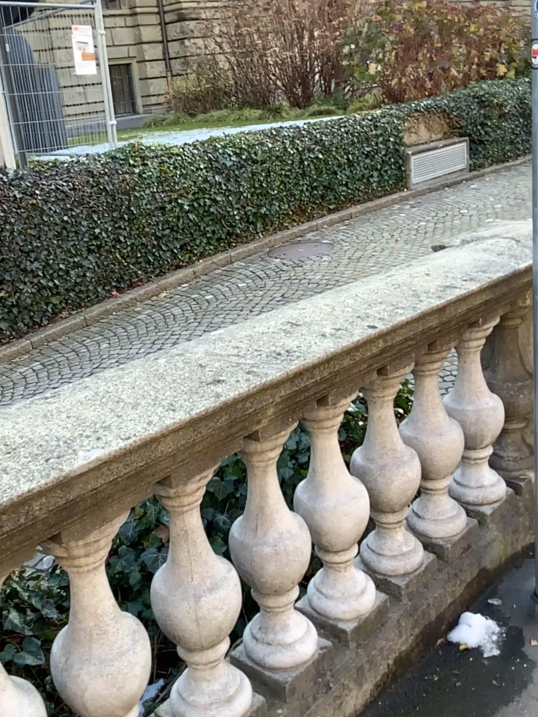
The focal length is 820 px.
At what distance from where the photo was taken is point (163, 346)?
180 cm

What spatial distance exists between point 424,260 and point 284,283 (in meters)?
0.47

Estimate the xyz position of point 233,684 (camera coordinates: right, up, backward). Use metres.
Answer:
(-0.08, -0.73, -1.91)

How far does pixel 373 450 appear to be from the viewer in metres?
2.29

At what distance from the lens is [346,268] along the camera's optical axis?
2.45m

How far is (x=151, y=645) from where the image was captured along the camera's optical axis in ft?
6.54

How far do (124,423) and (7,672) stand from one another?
45.3 inches

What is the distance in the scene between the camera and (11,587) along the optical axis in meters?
2.53

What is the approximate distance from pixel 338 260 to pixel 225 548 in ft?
3.07

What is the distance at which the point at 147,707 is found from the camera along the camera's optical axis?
6.15 feet

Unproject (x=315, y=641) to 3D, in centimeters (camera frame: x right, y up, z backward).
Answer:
(11, -69, -207)

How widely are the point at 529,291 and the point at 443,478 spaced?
0.63 meters

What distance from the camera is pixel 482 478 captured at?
105 inches

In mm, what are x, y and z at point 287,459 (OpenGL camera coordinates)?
(59, -317, -2640)

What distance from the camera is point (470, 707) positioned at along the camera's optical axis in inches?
88.2

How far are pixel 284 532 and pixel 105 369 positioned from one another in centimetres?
60

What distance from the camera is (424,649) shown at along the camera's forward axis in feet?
8.03

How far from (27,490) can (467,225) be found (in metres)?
2.24
